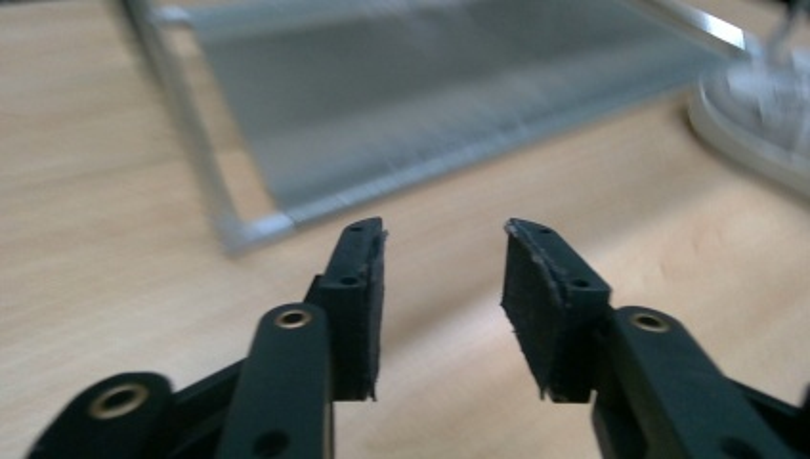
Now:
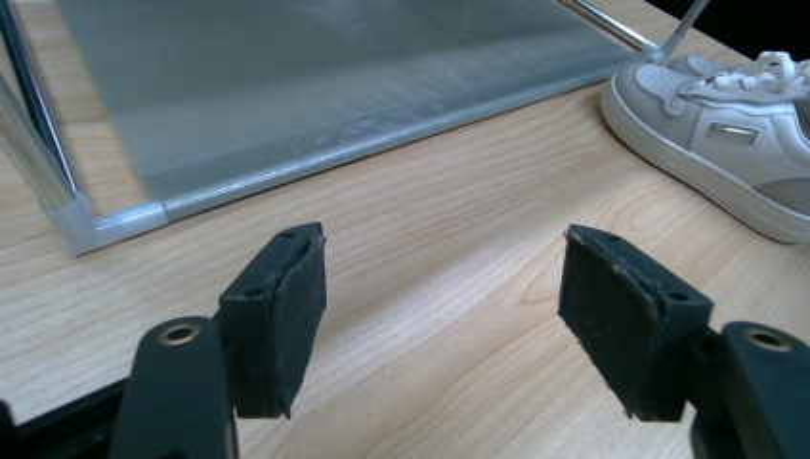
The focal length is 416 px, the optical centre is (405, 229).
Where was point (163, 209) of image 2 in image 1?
[290, 221]
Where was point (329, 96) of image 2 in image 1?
[420, 117]
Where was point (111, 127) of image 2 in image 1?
[246, 152]
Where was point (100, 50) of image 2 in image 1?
[234, 87]
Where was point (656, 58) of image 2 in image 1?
[756, 58]
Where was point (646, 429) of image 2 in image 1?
hidden
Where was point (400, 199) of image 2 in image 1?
[486, 212]
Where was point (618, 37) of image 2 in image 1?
[711, 38]
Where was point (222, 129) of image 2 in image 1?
[332, 151]
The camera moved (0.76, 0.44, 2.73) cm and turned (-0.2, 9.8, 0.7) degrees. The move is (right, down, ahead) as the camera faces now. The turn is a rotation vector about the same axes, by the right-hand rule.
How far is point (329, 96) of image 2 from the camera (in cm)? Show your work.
Match in image 1: (420, 117)
Lens distortion: small
With the camera's turn undone = (420, 117) rotated by (0.2, -9.8, -0.7) degrees = (347, 115)
Shift in y = 115 - 96 = 19 px
Pixels from centre = 115 - 229 = -114 px
Depth = (focal length × move down - pixels from centre × move ahead) / shift = (416 × 0.44 - (-114) × 2.73) / 19 = (183.04 - (-311.22)) / 19 = 494.26 / 19 = 26.0 cm
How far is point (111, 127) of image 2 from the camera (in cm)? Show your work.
Match in image 1: (246, 152)
Lens distortion: small
With the camera's turn undone = (246, 152) rotated by (0.2, -9.8, -0.7) degrees = (157, 146)
Shift in x = 157 - 111 = 46 px
Pixels from centre = 157 - 405 = -248 px
Depth = (focal length × move right - pixels from centre × move ahead) / shift = (416 × 0.76 - (-248) × 2.73) / 46 = (316.16 - (-677.04)) / 46 = 993.2 / 46 = 21.6 cm
